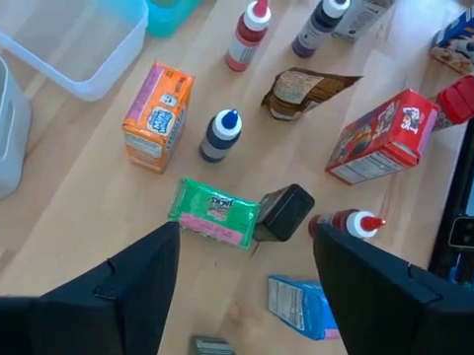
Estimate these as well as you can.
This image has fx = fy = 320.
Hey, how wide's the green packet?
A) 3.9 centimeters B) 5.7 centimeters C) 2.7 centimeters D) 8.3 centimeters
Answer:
A) 3.9 centimeters
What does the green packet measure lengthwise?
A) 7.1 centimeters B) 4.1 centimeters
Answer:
A) 7.1 centimeters
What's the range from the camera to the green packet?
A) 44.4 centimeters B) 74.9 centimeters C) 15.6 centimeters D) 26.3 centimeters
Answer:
D) 26.3 centimeters
